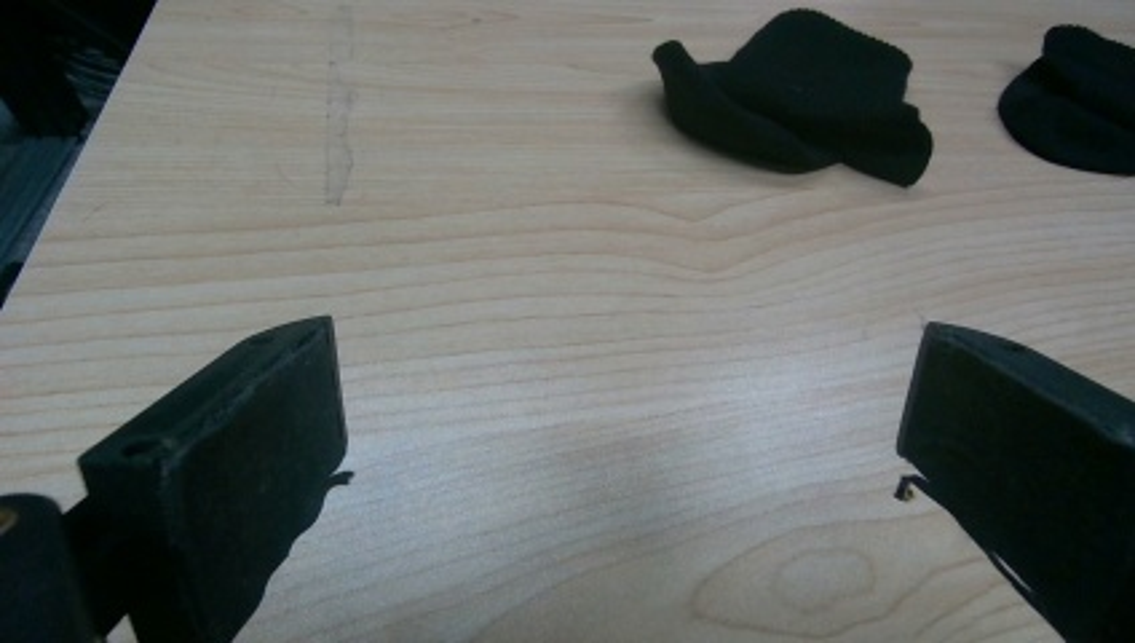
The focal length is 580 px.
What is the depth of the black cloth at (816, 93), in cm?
23.8
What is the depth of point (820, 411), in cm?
15.8
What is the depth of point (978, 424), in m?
0.08
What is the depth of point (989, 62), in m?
0.33
